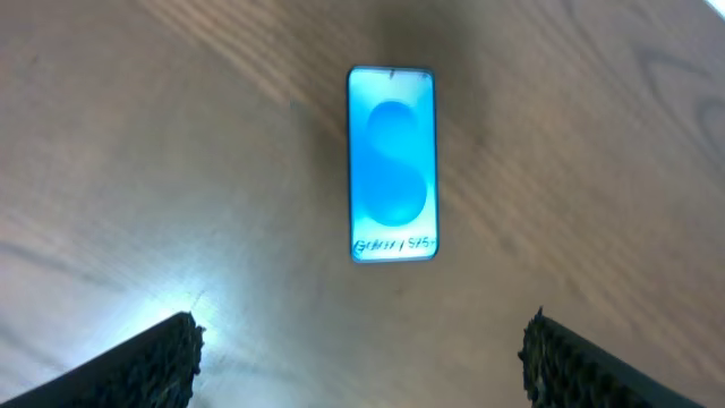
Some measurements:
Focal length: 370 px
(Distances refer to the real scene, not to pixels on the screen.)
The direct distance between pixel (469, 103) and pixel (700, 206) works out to 28.5 cm.
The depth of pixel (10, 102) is 25.0 cm.
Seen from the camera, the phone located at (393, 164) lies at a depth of 30.1 cm.
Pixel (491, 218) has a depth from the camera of 33.1 cm.
